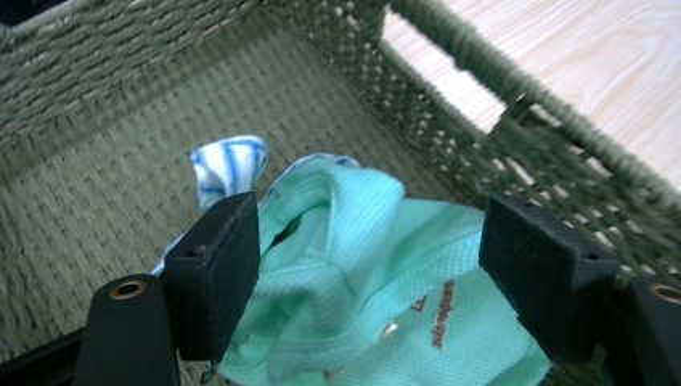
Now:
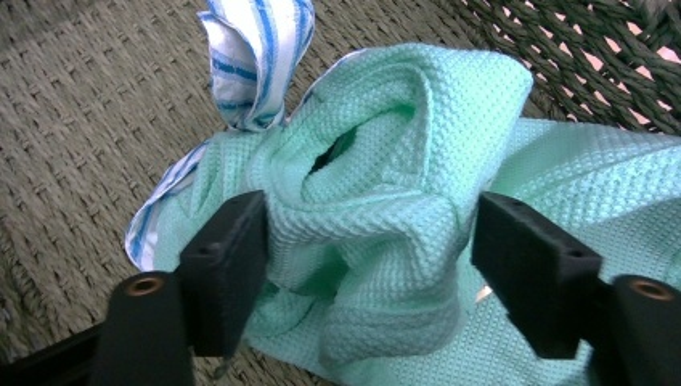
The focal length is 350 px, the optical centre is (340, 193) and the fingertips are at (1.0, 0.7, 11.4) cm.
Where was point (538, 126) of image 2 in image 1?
[436, 207]
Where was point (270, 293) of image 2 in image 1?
[244, 337]
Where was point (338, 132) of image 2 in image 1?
[289, 218]
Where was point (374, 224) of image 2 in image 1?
[290, 285]
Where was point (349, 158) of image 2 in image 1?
[294, 237]
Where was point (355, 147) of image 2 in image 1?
[298, 229]
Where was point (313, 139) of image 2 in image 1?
[273, 222]
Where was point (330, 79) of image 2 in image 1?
[284, 181]
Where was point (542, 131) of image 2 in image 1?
[437, 210]
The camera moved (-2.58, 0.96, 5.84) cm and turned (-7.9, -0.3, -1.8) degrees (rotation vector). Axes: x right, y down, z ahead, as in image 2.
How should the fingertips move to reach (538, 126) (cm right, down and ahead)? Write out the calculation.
Same point in image 1: (436, 207)
Lens distortion: small
Without the rotation = (436, 207) rotated by (7.9, 0.3, 1.8) degrees = (439, 162)
Shift in x = 439 − 538 = -99 px
Pixels from centre = 439 − 340 = 99 px
Depth = (focal length × move right − pixels from centre × move ahead) ÷ shift = (350 × (-2.58) − 99 × 5.84) ÷ (-99) = (-903 − 578.16) ÷ (-99) = -1481.16 ÷ (-99) = 15.0 cm
Right of the camera = (x − centre x) × depth ÷ focal length = (538 − 340) × 15.0 ÷ 350 = 8.5 cm
Down from the camera = (y − centre y) × depth ÷ focal length = (126 − 193) × 15.0 ÷ 350 = -2.9 cm
Offset = (right, down, depth) − fingertips = (8.5, -2.9, 15.0) − (1.0, 0.7, 11.4) = (7.5, -3.6, 3.6) cm
Between the fingers? no
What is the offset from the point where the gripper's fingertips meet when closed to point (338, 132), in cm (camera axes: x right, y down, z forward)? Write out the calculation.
Same point in image 1: (289, 218)
Lens distortion: small
Without the rotation = (289, 218) rotated by (7.9, 0.3, 1.8) degrees = (291, 168)
Shift in x = 291 − 338 = -47 px
Pixels from centre = 291 − 340 = -49 px
Depth = (focal length × move right − pixels from centre × move ahead) ÷ shift = (350 × (-2.58) − (-49) × 5.84) ÷ (-47) = (-903 − (-286.16)) ÷ (-47) = -616.84 ÷ (-47) = 13.1 cm
Right of the camera = (x − centre x) × depth ÷ focal length = (338 − 340) × 13.1 ÷ 350 = -0.1 cm
Down from the camera = (y − centre y) × depth ÷ focal length = (132 − 193) × 13.1 ÷ 350 = -2.3 cm
Offset = (right, down, depth) − fingertips = (-0.1, -2.3, 13.1) − (1.0, 0.7, 11.4) = (-1.1, -3.0, 1.7) cm
Between the fingers? no
